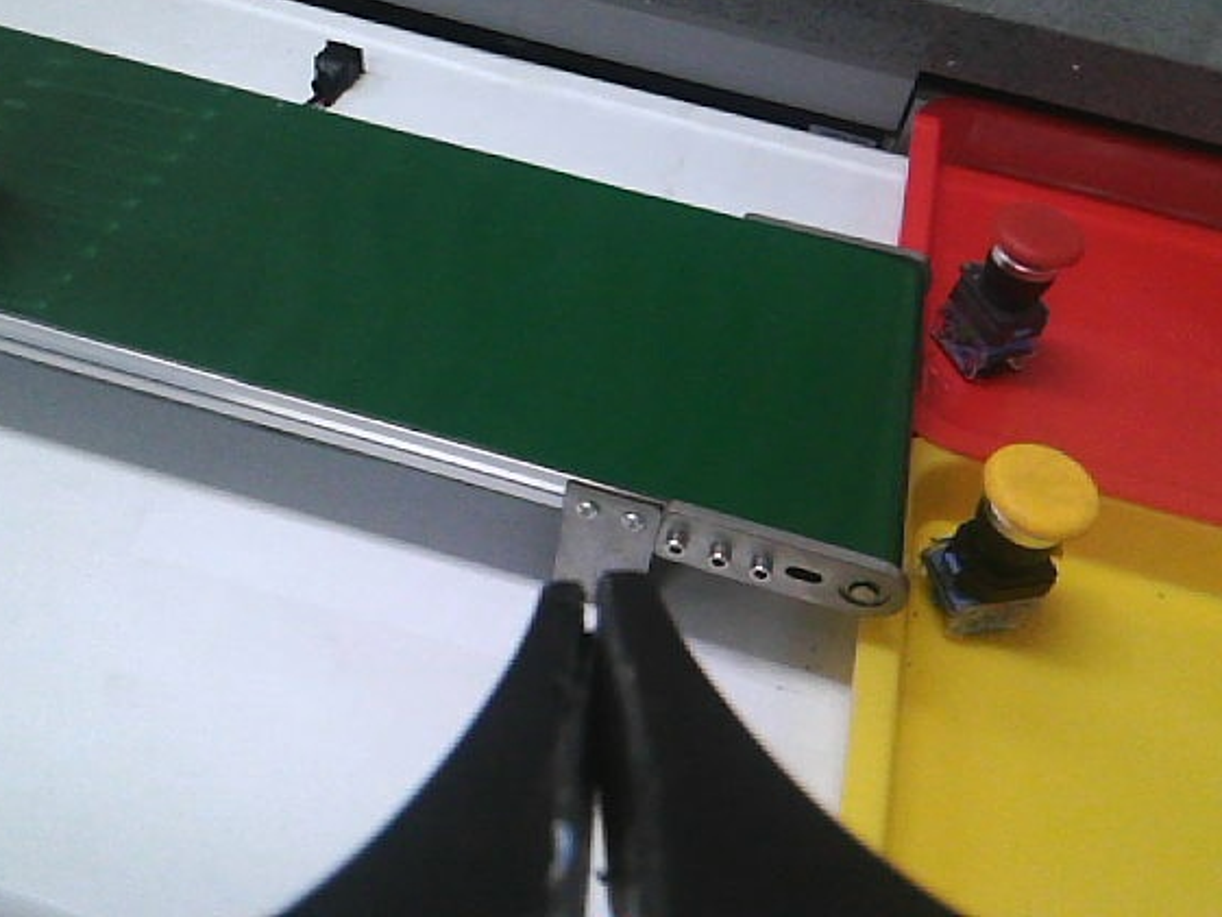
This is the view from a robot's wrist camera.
Seen from the camera, does the yellow button at (x=1044, y=497) have to move closer or farther to get over to the small black connector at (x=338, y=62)?
Farther.
Is the red button at (x=1035, y=231) narrow enough to fit in the gripper, which opens to 7 cm?
Yes.
In the photo, does the small black connector lie right or left of the red tray at (x=1159, y=373)?
Left.
To get to the small black connector, must the yellow button at (x=1044, y=497) move right or left in the picture?
Left.
Which way does the yellow tray at (x=1088, y=763) have to go in the picture to reach the small black connector? Up or down?
Up.
